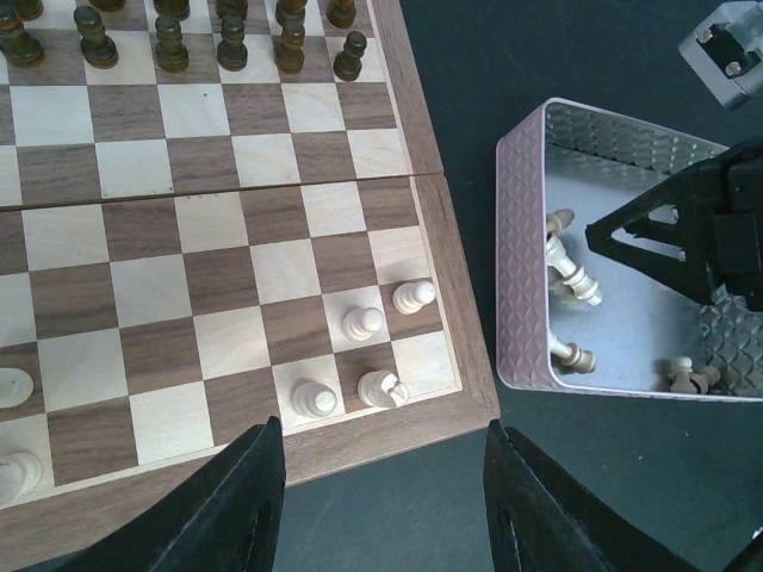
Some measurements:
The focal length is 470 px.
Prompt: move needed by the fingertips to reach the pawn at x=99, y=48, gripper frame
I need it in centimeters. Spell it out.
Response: left: thirteen centimetres, then up: eight centimetres, then forward: seventeen centimetres

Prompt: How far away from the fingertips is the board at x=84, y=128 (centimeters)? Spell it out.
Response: twenty-one centimetres

